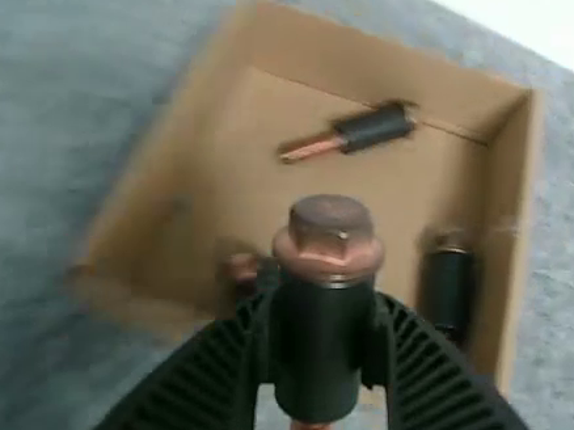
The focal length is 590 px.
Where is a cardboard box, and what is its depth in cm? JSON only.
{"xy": [281, 70], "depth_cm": 30.7}
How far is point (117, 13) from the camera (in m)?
0.317
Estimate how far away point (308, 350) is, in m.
0.110
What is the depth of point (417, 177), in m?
0.296
